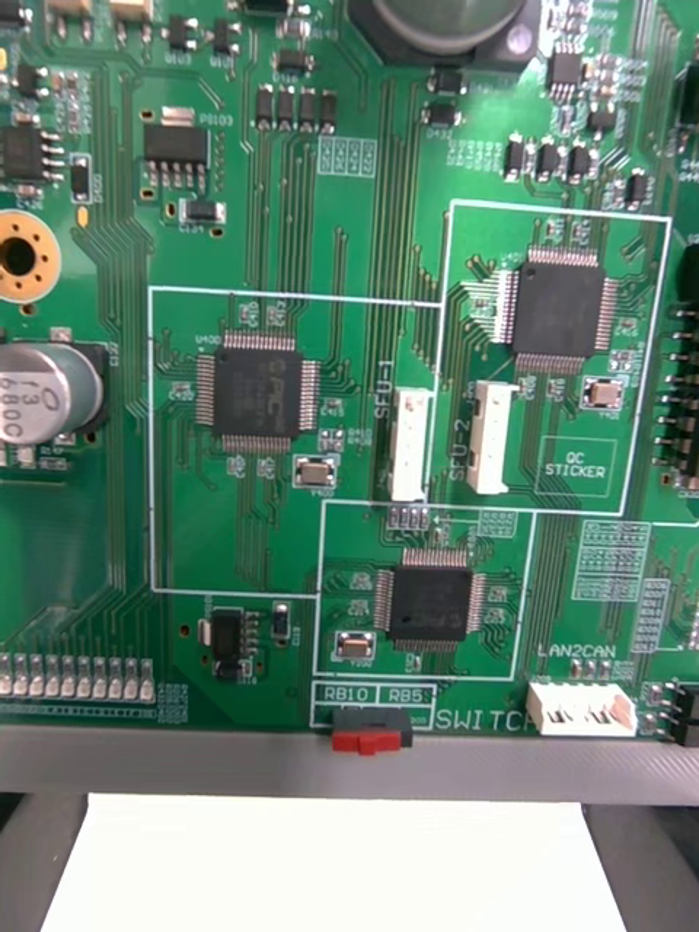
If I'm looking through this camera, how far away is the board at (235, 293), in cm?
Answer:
6.3 cm.
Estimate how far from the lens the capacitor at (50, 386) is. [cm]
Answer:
5.5 cm.
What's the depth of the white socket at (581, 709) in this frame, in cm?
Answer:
7.4 cm.
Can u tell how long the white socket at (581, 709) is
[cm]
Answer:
1.3 cm.
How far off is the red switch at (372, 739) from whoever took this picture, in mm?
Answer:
70 mm.
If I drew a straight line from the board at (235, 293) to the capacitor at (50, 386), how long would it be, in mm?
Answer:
22 mm.
